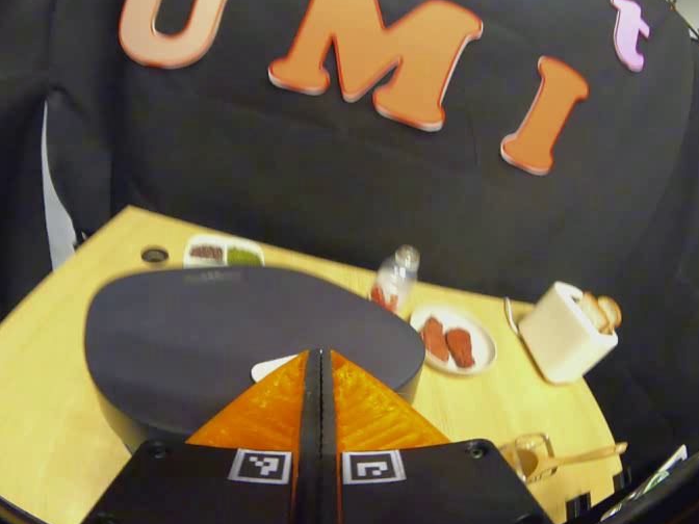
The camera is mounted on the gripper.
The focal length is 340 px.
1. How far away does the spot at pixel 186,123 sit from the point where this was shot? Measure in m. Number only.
0.601
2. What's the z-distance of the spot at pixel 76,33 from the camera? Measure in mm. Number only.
420
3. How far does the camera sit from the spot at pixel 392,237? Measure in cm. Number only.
74.9
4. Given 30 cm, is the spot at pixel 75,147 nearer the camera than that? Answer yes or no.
no
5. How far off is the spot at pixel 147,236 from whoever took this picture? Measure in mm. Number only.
657
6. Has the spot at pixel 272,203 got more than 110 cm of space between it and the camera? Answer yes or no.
no
